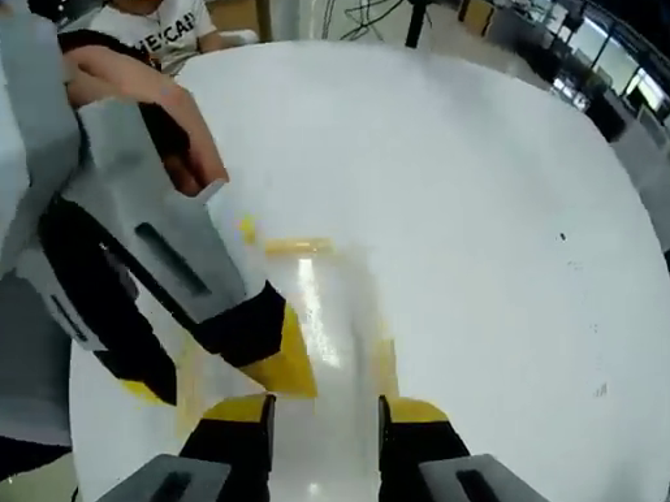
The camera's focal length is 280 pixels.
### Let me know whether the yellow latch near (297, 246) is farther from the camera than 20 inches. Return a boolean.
False

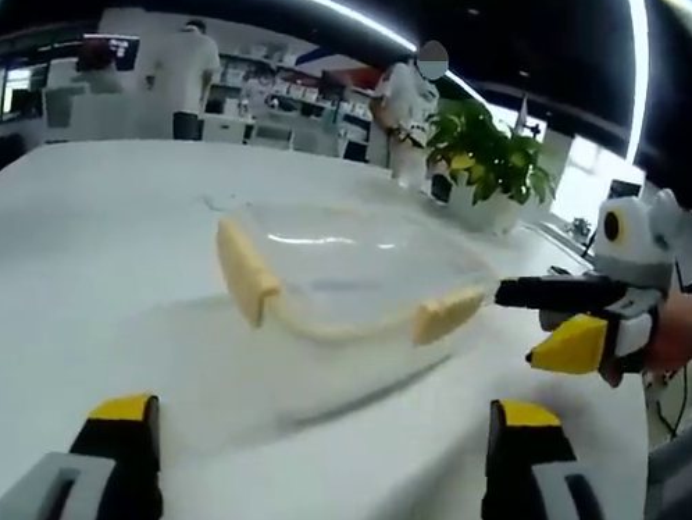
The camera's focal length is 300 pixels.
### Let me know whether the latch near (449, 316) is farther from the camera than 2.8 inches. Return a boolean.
True

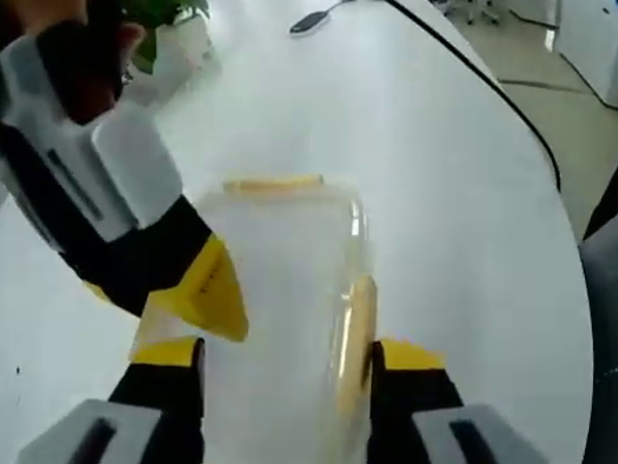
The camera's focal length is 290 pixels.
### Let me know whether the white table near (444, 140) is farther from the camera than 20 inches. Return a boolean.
False

